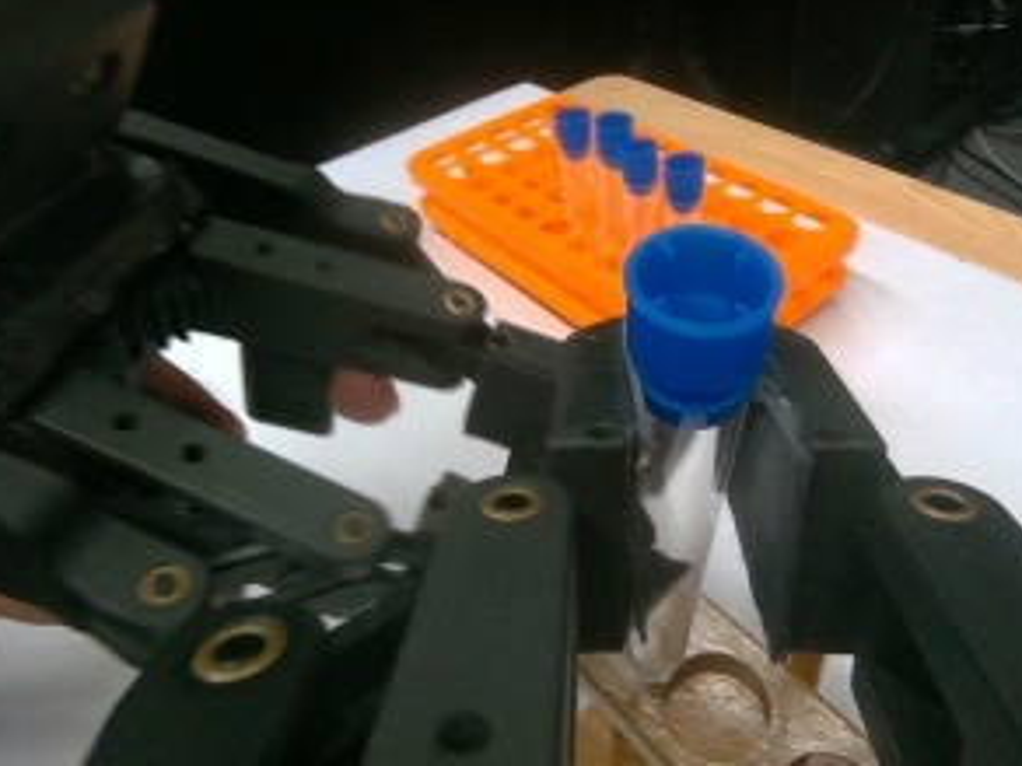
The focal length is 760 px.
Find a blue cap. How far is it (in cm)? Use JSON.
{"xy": [705, 278], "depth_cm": 7.6}
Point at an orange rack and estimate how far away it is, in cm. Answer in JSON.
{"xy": [488, 173], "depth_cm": 43.7}
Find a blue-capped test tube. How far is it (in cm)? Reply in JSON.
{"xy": [568, 120], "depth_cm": 32.3}
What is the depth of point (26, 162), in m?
0.116
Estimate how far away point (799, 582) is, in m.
0.076
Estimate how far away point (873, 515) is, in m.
0.070
